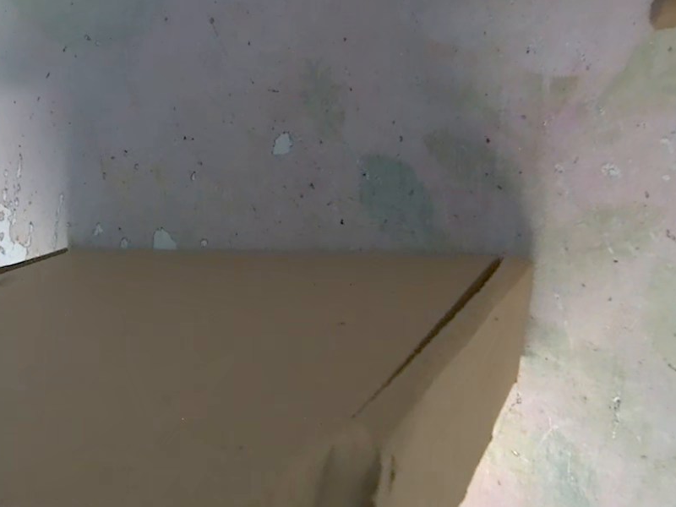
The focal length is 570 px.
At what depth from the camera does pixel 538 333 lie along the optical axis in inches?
10.23

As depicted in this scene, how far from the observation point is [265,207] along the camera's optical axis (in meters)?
0.304

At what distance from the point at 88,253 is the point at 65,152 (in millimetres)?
67

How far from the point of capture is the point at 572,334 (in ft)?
0.835

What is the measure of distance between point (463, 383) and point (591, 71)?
0.135 m

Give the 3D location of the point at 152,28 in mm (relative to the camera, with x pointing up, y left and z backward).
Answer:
(120, 107, -315)

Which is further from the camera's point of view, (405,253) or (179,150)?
(179,150)

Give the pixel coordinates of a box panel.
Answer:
(152, 363)

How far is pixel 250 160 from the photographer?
0.993 ft

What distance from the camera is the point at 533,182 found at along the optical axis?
0.822 ft

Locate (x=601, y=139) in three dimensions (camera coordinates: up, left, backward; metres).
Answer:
(0.042, -0.101, -0.238)

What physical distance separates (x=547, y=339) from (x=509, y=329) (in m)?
0.038

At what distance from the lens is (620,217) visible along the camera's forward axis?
240mm

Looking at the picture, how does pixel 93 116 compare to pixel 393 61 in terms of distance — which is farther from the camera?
pixel 93 116

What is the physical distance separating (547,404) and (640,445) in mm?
36

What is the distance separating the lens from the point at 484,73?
251mm

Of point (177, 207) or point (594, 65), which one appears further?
point (177, 207)

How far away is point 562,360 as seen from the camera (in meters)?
0.258
